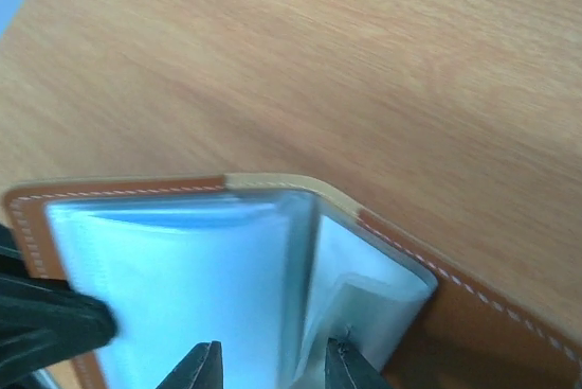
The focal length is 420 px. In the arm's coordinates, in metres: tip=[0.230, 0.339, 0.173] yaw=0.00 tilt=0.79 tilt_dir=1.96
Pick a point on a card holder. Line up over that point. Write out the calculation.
Card holder: pixel (498, 378)
Going straight down, the gripper lands at: (375, 345)
Offset right in the image ≈ 0.047 m
Offset up in the image ≈ -0.002 m
Image right, in the arm's axes = (cos(yaw), sin(yaw)) = (cos(0.00), sin(0.00)) = (1.000, 0.000)
Image up, in the arm's axes = (-sin(yaw), cos(yaw)) = (0.000, 1.000)
Move = offset right × image right + offset up × image up = 0.047 × (1.000, 0.000) + (-0.002) × (0.000, 1.000) = (0.047, -0.002) m
Target = tip + move = (0.230, 0.339) + (0.047, -0.002) = (0.277, 0.337) m
Distance to move = √(0.047² + (-0.002)²) = 0.047 m
Lined up already (within 0.02 m)? 0.047 ≥ 0.02, so no
